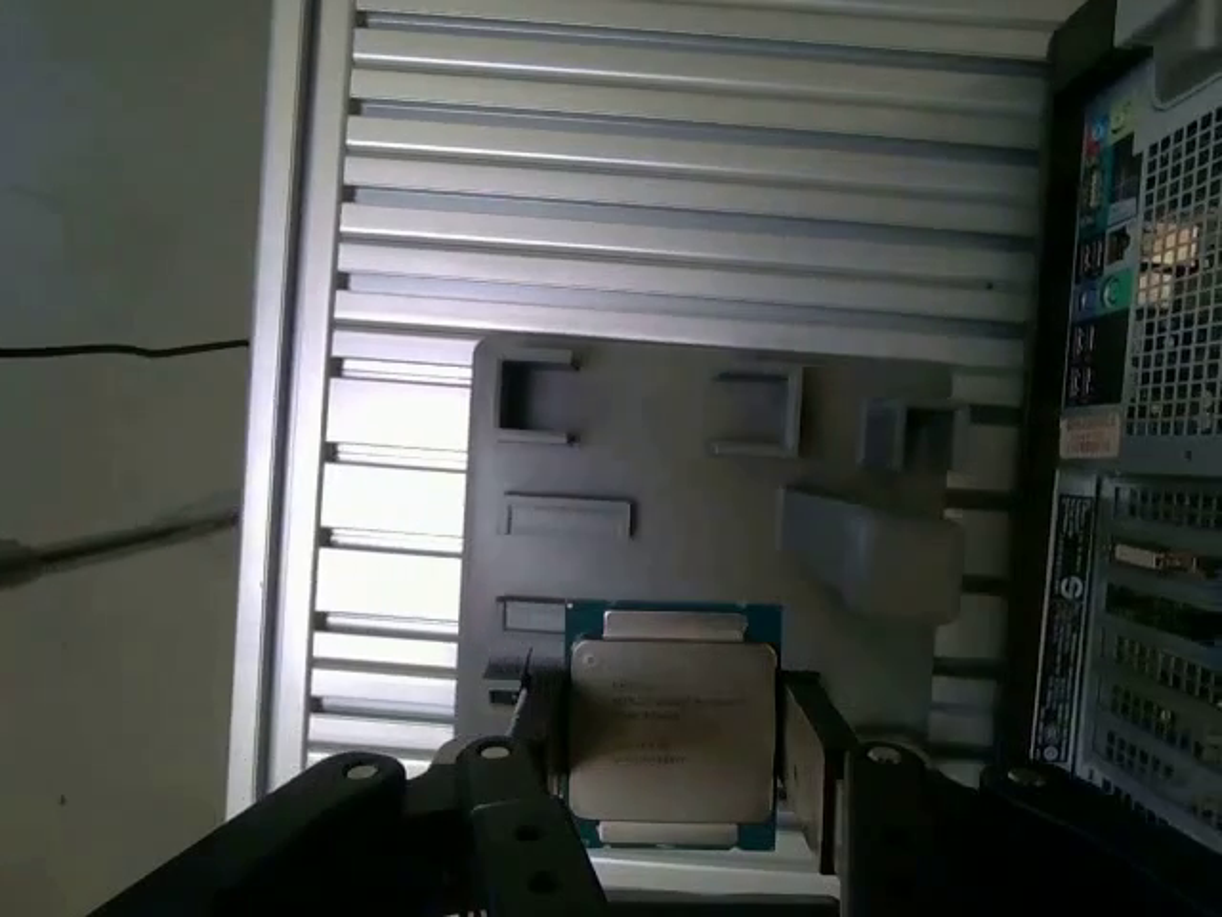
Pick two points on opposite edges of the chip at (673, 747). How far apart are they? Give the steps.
Actual size ≈ 3.8 cm
Opposite edges: (673, 642), (673, 824)
Size in pixels = 824 - 642 = 182 px
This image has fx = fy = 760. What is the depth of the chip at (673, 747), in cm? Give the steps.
Depth = focal length * actual size / size in pixels = 760 * 3.8 / 182 = 15.9 cm
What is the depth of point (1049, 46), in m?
0.33
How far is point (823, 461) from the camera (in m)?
0.34
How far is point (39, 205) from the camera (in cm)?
117.3
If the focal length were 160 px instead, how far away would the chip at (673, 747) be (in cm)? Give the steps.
Depth = focal length * actual size / size in pixels = 160 * 3.8 / 182 = 3.3 cm
